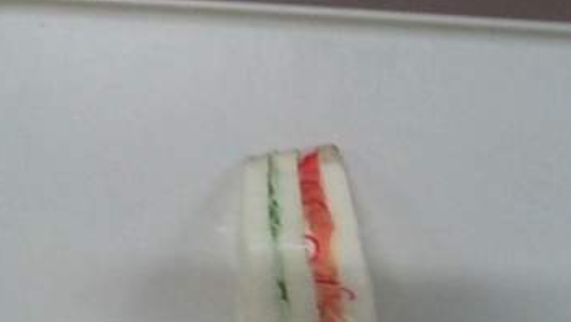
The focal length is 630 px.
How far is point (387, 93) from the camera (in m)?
0.316
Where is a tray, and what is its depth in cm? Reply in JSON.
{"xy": [64, 214], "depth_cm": 32.7}
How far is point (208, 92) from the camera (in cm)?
31.8
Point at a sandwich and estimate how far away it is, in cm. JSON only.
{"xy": [300, 304], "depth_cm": 27.7}
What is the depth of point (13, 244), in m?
0.329
